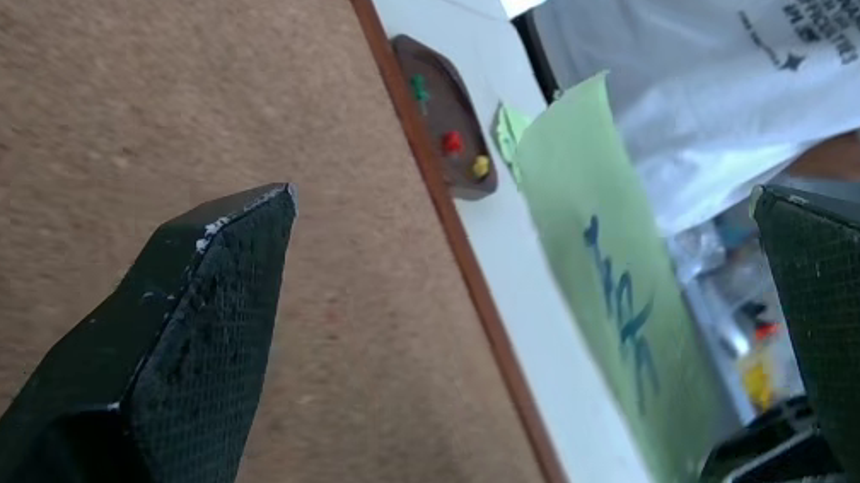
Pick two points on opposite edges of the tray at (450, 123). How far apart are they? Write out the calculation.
Real span ≈ 9.5 cm
Endpoints: (419, 41), (479, 199)
Span in pixels = √((479 − 419)² + (199 − 41)²) = 169 px
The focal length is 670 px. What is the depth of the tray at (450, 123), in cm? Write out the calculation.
Depth = focal length × real span ÷ span in pixels = 670 × 9.5 ÷ 169 = 37.7 cm
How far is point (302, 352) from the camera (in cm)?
18.9
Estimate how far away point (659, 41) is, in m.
0.865
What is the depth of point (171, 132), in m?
0.179
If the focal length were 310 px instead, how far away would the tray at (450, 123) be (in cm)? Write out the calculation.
Depth = focal length × real span ÷ span in pixels = 310 × 9.5 ÷ 169 = 17.4 cm
